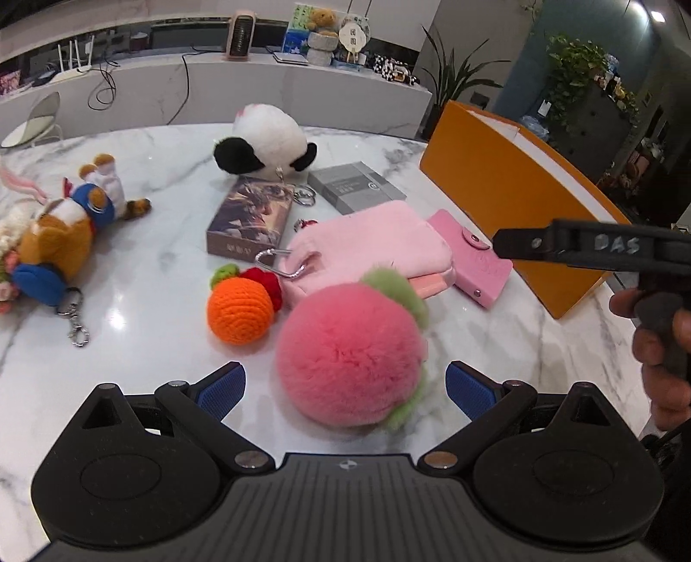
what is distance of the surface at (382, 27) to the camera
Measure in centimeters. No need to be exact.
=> 128 centimeters
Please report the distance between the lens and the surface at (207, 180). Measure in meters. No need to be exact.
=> 0.30 meters
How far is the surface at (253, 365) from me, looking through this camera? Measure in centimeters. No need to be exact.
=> 20 centimeters
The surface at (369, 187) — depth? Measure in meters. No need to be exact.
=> 0.34 meters
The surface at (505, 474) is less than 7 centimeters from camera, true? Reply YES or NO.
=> YES
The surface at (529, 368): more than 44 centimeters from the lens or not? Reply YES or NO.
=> NO
